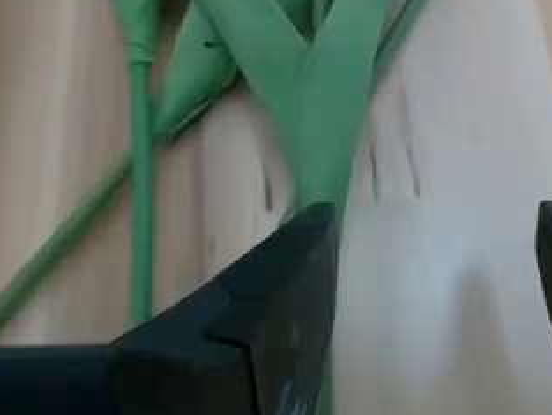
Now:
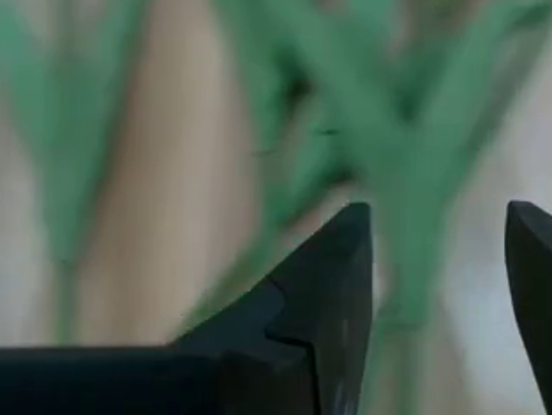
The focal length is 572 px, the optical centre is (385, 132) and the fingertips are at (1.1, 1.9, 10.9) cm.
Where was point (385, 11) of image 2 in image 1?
out of view
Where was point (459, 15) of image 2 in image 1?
out of view
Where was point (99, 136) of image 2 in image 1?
out of view
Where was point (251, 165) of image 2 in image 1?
[118, 76]
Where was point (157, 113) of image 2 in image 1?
[8, 24]
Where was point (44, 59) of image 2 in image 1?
out of view
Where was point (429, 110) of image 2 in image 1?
[326, 21]
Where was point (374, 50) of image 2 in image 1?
out of view
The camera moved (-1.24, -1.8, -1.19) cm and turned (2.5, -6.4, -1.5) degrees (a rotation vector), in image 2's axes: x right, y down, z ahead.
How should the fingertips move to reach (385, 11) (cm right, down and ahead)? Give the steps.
Same point in image 1: out of view, so can't triangulate
Depth ≈ 17.9 cm
Right of the camera = (x - centre x) · depth / focal length = (385 - 385) · 17.9 / 572 = 0.0 cm
Down from the camera = (y - centre y) · depth / focal length = (11 - 132) · 17.9 / 572 = -3.8 cm
From the fingertips = (right, down, depth) - fingertips = (0.0, -3.8, 17.9) - (1.1, 1.9, 10.9) = (-1.1, -5.7, 7.0) cm
Between the fingers? no
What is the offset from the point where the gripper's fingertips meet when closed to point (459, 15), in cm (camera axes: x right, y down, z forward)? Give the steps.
Same point in image 1: out of view, so can't triangulate
Depth ≈ 18.7 cm
Right of the camera = (x - centre x) · depth / focal length = (459 - 385) · 18.7 / 572 = 2.4 cm
Down from the camera = (y - centre y) · depth / focal length = (15 - 132) · 18.7 / 572 = -3.8 cm
From the fingertips = (right, down, depth) - fingertips = (2.4, -3.8, 18.7) - (1.1, 1.9, 10.9) = (1.3, -5.7, 7.8) cm
Between the fingers? no
